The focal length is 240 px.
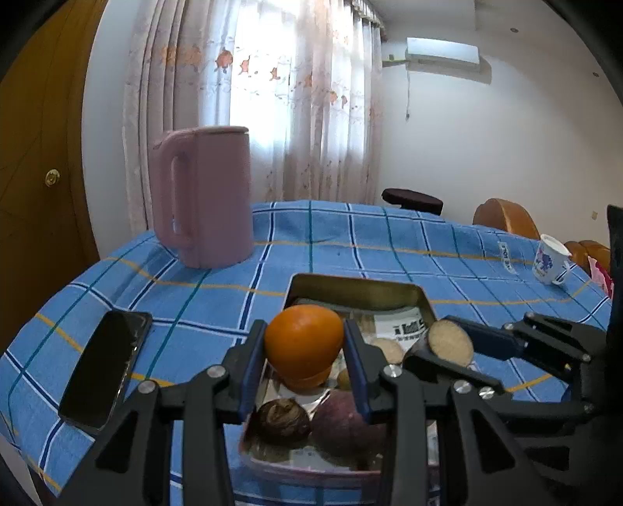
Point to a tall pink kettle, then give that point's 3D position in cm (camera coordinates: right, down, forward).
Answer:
(206, 195), at (-13.7, -9.9, 30.3)

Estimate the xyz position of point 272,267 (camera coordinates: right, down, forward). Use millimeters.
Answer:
(-48, 2, 355)

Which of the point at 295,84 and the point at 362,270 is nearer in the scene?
the point at 362,270

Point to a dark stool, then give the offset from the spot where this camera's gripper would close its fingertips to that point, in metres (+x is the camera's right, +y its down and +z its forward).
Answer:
(413, 199), offset (0.961, -0.620, 1.761)

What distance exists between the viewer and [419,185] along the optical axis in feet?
7.38

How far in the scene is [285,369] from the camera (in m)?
0.10

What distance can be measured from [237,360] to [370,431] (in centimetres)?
8.9

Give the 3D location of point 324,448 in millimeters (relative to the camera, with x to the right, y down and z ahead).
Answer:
(12, 111, 113)

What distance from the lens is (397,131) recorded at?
2.14 meters

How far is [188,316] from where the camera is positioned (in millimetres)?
245

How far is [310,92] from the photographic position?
114.1 cm

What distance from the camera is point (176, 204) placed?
0.997 ft

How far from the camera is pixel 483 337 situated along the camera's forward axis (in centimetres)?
10.5

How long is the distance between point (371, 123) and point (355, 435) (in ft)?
8.15

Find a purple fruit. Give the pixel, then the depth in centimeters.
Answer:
(343,424), 11.2 centimeters

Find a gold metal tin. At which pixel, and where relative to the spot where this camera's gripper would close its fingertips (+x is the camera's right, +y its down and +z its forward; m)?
[352,283], offset (0.053, -0.016, 0.127)

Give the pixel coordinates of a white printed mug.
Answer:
[551,259]

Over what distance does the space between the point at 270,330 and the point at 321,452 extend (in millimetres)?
102

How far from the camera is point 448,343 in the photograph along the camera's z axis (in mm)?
106

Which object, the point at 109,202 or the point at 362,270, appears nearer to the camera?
the point at 362,270

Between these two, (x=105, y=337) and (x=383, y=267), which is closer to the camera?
(x=105, y=337)

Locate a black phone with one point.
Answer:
(105, 366)

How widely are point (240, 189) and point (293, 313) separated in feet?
0.94
